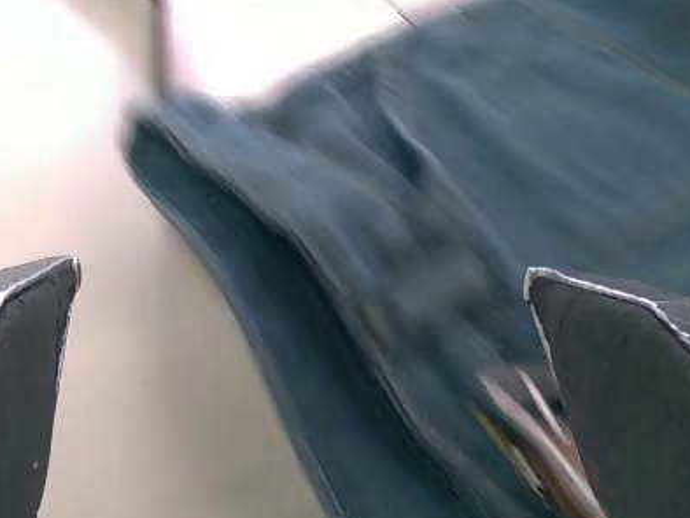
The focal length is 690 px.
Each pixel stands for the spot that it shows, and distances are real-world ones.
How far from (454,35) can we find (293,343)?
21.0 centimetres

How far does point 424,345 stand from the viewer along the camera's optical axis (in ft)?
0.657

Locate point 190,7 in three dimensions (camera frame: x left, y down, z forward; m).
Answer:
(0.077, -0.125, 0.327)

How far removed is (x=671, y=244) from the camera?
0.264 meters

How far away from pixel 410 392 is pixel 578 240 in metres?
0.103

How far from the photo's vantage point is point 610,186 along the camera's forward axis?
281 mm

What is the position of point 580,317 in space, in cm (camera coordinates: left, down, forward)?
(-3.1, 0.8, 9.6)

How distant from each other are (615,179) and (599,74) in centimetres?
7.7

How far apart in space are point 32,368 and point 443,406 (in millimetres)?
130

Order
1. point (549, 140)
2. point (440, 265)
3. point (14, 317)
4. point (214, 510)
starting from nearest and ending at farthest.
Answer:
point (14, 317)
point (214, 510)
point (440, 265)
point (549, 140)

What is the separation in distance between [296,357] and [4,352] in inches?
4.84

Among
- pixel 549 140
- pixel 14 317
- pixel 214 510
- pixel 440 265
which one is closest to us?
pixel 14 317

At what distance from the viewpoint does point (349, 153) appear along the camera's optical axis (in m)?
0.257

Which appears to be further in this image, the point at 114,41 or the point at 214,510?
the point at 114,41

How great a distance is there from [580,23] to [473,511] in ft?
0.910

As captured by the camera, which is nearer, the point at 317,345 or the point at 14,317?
the point at 14,317

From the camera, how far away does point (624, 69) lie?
34.1cm

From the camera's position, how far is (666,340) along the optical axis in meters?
0.078

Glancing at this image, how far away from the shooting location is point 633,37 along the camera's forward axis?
0.361 meters

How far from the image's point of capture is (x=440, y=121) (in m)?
0.292

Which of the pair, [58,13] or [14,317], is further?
[58,13]

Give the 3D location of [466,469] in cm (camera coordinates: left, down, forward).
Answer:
(-3.0, 5.3, 18.1)

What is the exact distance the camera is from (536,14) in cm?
36.4
